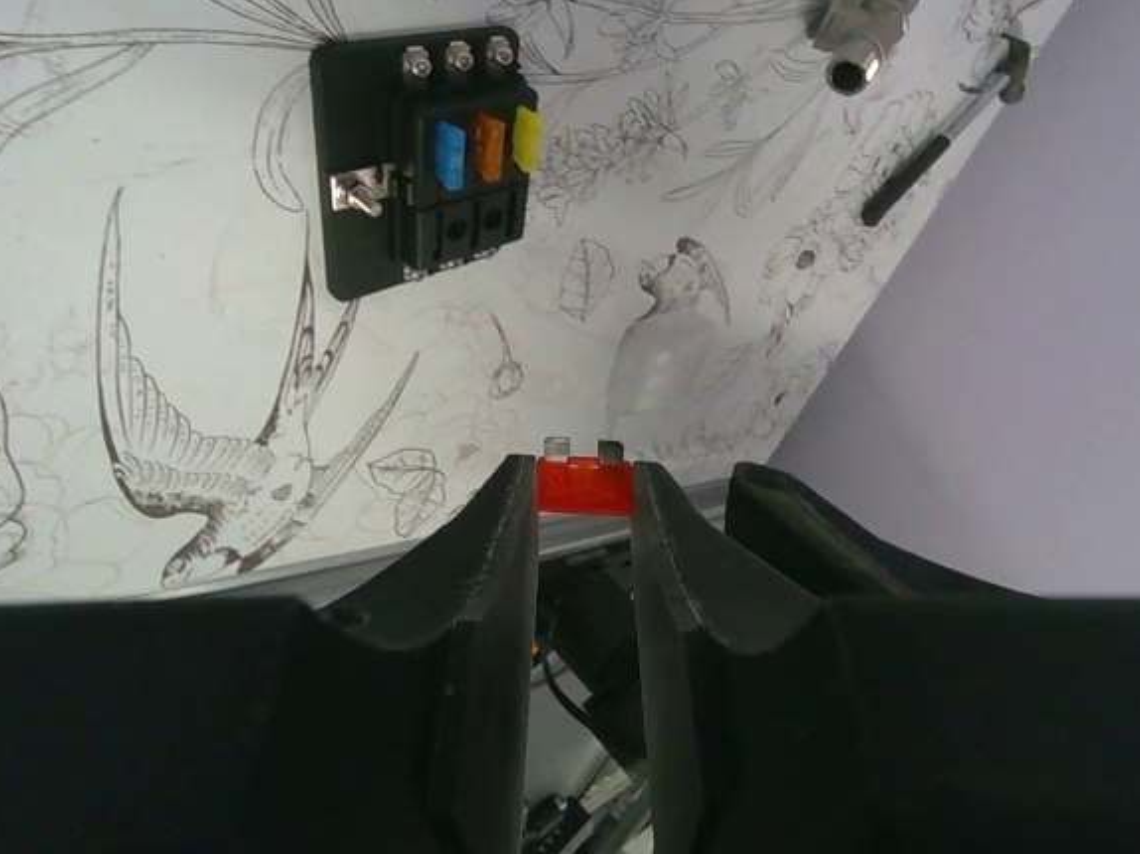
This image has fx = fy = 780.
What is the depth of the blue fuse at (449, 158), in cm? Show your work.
Real size ~ 2.0 cm
Edges: (449, 124), (449, 191)
Apparent size = 191 - 124 = 67 px
Distance = focal length * real size / apparent size = 780 * 2.0 / 67 = 23.3 cm
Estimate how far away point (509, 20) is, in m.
0.253
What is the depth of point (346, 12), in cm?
21.5
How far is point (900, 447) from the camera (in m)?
0.668
